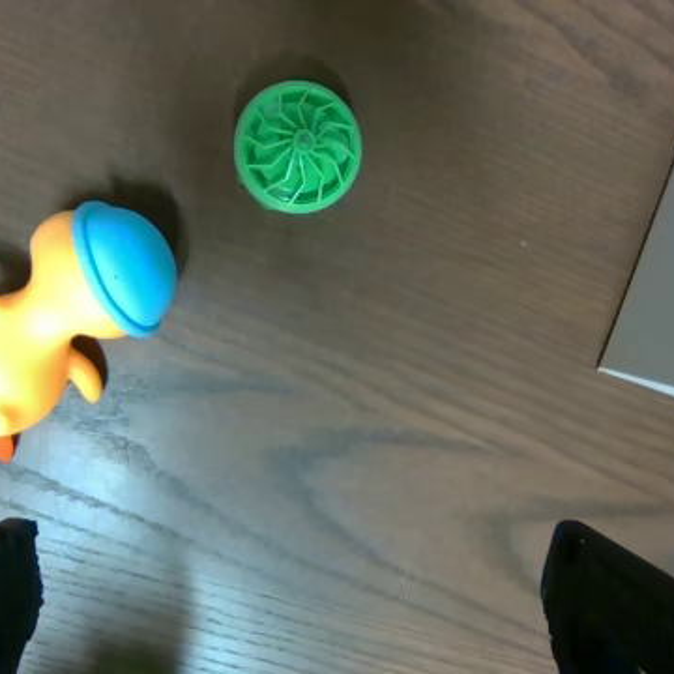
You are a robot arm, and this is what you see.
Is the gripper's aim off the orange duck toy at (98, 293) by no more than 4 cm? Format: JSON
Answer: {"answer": false}
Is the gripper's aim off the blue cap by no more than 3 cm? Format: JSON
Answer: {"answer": false}
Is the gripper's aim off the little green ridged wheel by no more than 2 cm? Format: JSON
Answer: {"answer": false}
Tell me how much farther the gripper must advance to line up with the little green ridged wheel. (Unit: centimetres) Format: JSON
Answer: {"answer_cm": 17.8}
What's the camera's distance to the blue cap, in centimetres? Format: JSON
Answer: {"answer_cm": 21.6}
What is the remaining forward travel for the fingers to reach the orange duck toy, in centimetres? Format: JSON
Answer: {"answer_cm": 12.7}
